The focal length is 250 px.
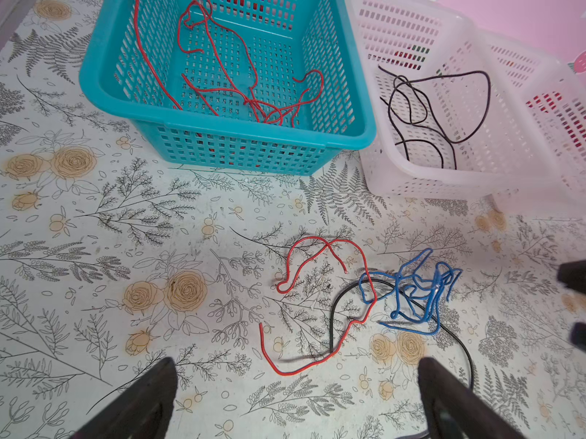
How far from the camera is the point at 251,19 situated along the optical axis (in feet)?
1.426

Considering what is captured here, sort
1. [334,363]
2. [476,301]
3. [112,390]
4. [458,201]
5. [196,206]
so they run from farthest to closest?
[458,201], [476,301], [196,206], [334,363], [112,390]

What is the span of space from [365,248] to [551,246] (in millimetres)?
379

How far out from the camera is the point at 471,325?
0.316 meters

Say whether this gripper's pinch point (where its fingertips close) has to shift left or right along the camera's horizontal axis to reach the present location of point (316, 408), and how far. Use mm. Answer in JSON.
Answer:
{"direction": "right", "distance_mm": 21}

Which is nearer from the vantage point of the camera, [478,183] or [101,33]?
[101,33]

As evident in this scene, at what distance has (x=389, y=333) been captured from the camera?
28.4 centimetres

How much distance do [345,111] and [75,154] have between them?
30.7 cm

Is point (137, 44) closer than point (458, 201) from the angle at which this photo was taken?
Yes

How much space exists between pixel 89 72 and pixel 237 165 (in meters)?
0.146

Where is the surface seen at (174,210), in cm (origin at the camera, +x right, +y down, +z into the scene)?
(-13.3, -0.8, 28.2)

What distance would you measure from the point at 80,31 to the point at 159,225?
0.972 feet

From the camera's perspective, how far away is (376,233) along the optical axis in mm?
338

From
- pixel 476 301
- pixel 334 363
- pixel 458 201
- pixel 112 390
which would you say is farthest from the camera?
pixel 458 201

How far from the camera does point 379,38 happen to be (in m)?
0.456

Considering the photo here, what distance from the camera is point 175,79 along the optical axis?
13.89 inches

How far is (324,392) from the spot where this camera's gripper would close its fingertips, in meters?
0.188

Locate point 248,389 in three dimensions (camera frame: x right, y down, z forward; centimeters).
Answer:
(-4.2, 15.0, 22.8)

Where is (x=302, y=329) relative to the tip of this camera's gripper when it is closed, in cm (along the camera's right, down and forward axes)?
(0.9, 5.8, 17.0)

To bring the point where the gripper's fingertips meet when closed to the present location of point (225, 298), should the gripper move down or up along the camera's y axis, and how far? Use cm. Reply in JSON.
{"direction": "down", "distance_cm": 2.3}

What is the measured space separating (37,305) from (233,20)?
0.456 metres

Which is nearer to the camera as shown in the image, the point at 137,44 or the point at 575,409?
the point at 137,44

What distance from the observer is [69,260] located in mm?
237

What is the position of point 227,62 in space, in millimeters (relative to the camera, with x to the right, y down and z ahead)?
(-101, -229, 398)

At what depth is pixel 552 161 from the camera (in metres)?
0.320

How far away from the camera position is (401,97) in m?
0.473

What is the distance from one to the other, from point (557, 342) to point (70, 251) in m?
0.624
